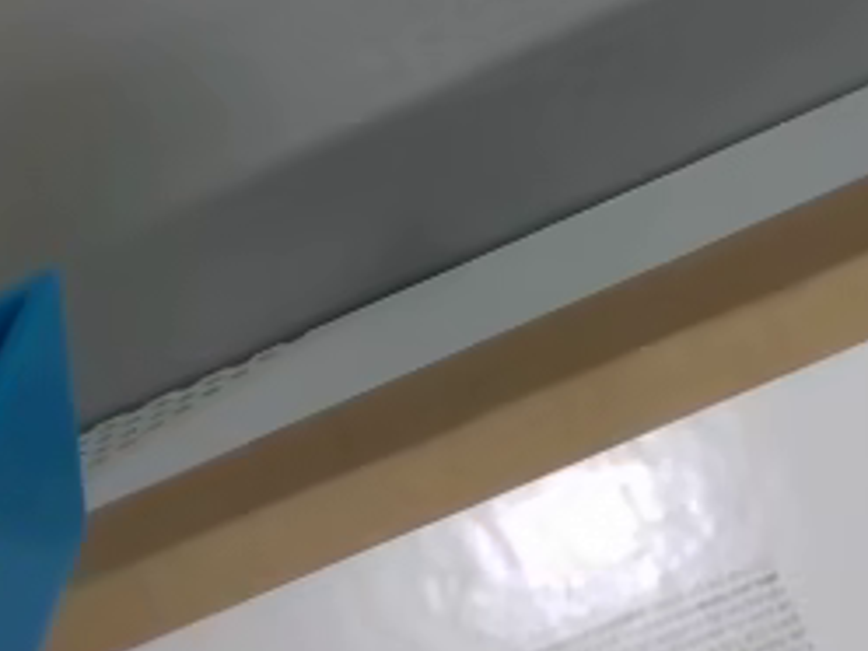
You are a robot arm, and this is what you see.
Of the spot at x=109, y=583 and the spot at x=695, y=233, the spot at x=109, y=583 is higher.
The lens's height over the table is 34.2 centimetres.
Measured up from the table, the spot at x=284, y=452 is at 4.5 centimetres.
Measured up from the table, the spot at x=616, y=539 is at 6.2 centimetres.
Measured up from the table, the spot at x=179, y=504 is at 4.8 centimetres.
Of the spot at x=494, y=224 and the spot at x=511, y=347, the spot at x=494, y=224 is lower.
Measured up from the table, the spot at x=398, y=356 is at 2.9 centimetres.
